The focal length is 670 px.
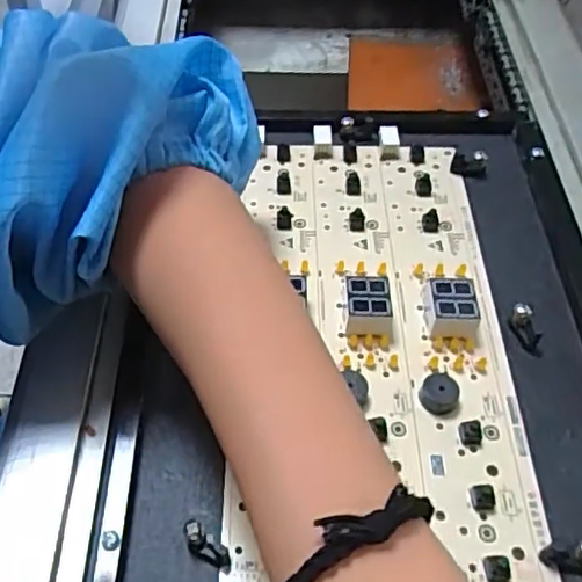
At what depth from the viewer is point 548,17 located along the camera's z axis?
47.2cm

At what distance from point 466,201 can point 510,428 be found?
140 millimetres

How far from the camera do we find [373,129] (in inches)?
16.80

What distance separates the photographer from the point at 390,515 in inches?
7.77

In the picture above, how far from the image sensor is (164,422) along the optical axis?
0.312 m

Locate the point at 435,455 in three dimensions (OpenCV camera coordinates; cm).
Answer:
(6.2, 7.1, 30.9)

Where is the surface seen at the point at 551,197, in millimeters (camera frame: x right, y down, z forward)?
(147, -54, 399)

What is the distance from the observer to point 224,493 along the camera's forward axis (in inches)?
11.44

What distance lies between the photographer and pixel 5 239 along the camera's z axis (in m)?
0.227

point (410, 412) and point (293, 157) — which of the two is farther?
point (293, 157)

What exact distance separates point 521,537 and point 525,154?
22.6cm

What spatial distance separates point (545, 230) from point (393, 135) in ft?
0.347

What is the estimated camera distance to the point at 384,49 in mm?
659

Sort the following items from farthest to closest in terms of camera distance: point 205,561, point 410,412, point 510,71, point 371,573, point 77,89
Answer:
1. point 510,71
2. point 410,412
3. point 205,561
4. point 77,89
5. point 371,573

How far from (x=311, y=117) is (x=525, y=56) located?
163mm

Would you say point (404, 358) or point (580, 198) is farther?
point (580, 198)

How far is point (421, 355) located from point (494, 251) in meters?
0.082

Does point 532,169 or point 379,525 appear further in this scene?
point 532,169

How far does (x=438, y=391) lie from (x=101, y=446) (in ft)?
0.505

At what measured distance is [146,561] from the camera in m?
0.274

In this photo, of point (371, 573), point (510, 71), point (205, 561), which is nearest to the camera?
point (371, 573)

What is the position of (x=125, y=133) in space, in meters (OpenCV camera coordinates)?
(-0.060, -0.057, 0.235)

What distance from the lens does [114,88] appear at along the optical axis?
0.749ft
